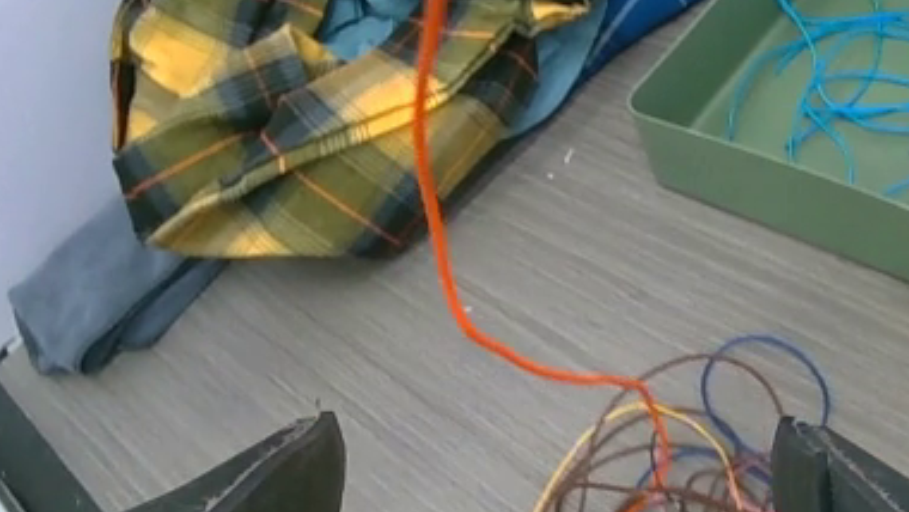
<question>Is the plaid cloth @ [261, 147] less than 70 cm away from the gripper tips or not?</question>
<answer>Yes.</answer>
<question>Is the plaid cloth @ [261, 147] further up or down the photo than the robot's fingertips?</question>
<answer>Up.</answer>
